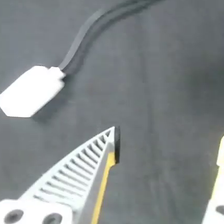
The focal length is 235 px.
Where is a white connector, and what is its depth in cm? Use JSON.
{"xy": [30, 92], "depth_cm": 21.1}
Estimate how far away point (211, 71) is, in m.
0.188
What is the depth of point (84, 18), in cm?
20.8
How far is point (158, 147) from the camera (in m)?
0.195
